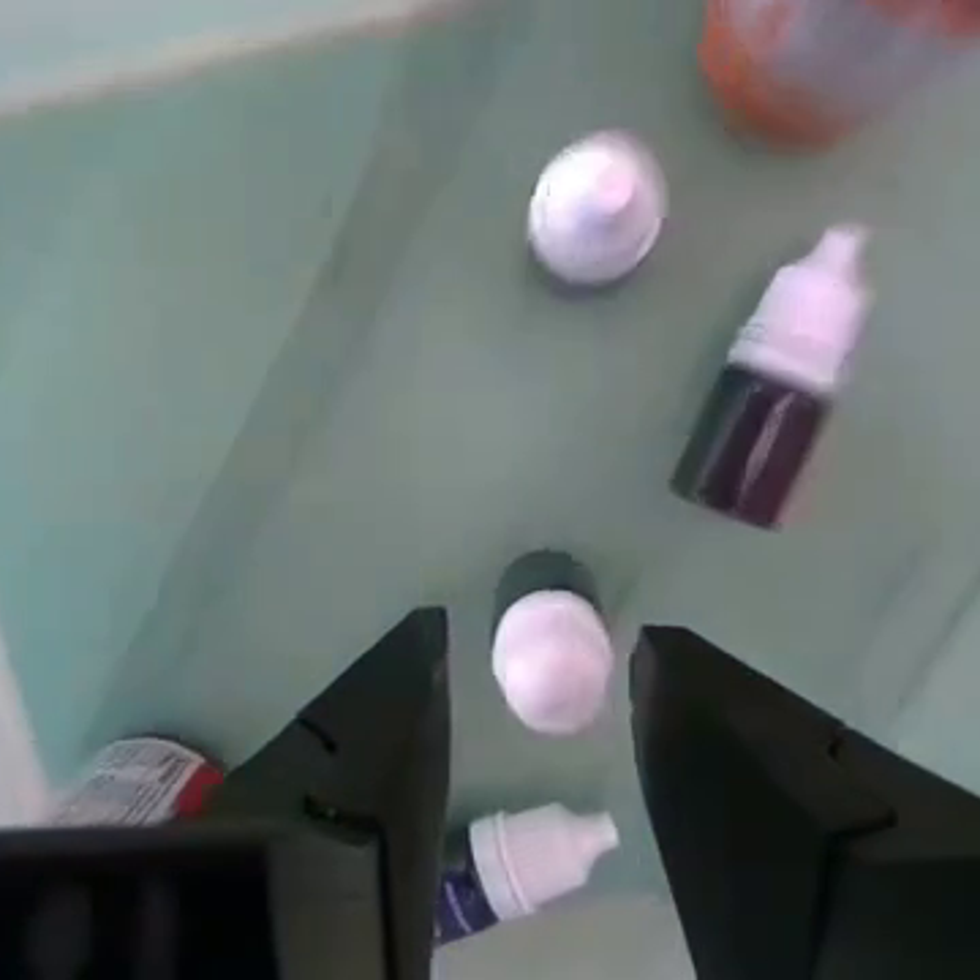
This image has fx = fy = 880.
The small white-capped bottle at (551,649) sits 1.3 cm from the gripper's fingertips.
